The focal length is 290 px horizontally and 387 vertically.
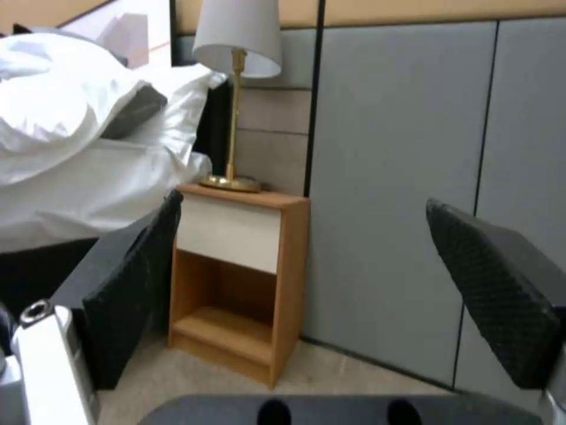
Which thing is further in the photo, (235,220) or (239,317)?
(239,317)

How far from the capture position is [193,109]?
1.08 metres

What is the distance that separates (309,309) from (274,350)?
28.8cm

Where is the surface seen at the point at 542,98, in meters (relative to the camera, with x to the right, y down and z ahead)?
(0.754, -0.248, 0.824)

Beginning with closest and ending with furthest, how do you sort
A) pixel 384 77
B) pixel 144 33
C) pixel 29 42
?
1. pixel 29 42
2. pixel 384 77
3. pixel 144 33

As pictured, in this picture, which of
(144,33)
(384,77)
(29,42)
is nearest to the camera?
(29,42)

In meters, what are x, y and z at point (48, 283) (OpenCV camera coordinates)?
(-0.554, 0.126, 0.671)

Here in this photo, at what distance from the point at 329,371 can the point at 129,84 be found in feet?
2.98

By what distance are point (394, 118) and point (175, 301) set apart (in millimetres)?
896

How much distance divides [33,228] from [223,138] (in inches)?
27.86

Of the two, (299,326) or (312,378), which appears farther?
(299,326)

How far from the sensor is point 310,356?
1.03 meters

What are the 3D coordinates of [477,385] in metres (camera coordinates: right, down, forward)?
(0.627, 0.419, 0.911)

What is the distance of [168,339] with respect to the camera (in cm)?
104.5

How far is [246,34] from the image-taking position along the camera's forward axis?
854mm

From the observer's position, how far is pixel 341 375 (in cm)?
95.5

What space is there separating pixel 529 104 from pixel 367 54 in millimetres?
497

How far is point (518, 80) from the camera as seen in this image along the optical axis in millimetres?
844

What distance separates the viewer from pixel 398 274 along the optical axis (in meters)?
0.99

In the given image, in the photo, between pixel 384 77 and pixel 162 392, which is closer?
pixel 162 392

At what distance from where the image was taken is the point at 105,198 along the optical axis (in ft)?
2.43

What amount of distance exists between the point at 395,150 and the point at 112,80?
0.88 m

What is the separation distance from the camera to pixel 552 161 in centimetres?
82.0
